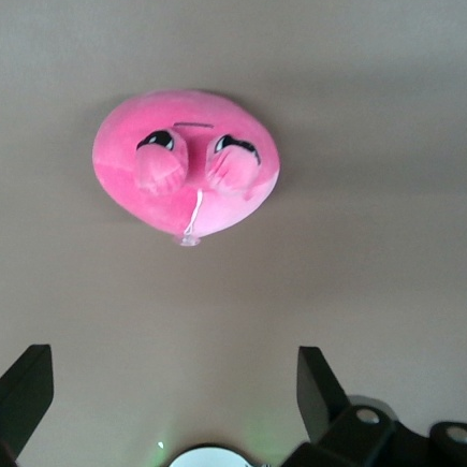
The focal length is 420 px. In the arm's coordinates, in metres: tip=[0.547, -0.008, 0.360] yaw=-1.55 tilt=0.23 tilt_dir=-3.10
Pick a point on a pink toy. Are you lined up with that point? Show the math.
Pink toy: pixel (184, 160)
Going straight down, the gripper lands at: (187, 204)
Error right in the image ≈ 0.000 m
Error up in the image ≈ 0.047 m
Image right, in the arm's axes = (cos(yaw), sin(yaw)) = (cos(-1.55), sin(-1.55)) = (0.021, -1.000)
Image up, in the arm's axes = (-sin(yaw), cos(yaw)) = (1.000, 0.021)
Move = error right × image right + error up × image up = 0.000 × (0.021, -1.000) + 0.047 × (1.000, 0.021) = (0.047, 0.001) m
Goal = tip + move = (0.547, -0.008) + (0.047, 0.001) = (0.594, -0.007) m
Distance to move = √(0.047² + 0.001²) = 0.047 m
Lined up (within 0.02 m)? 0.047 ≥ 0.02, so no
